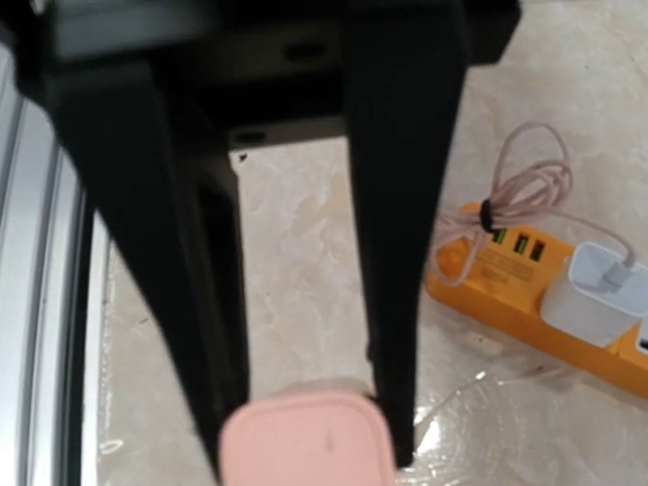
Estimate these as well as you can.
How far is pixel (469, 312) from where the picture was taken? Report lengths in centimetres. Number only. 34.8
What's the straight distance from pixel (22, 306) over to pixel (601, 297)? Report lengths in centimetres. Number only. 28.9
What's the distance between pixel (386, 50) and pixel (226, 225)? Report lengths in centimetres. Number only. 6.1
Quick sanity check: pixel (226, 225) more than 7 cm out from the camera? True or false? True.
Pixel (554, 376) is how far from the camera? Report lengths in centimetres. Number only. 33.8
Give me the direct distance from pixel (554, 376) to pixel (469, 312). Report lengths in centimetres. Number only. 5.7
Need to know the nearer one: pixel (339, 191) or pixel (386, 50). pixel (386, 50)
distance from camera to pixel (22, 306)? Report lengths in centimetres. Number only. 33.9
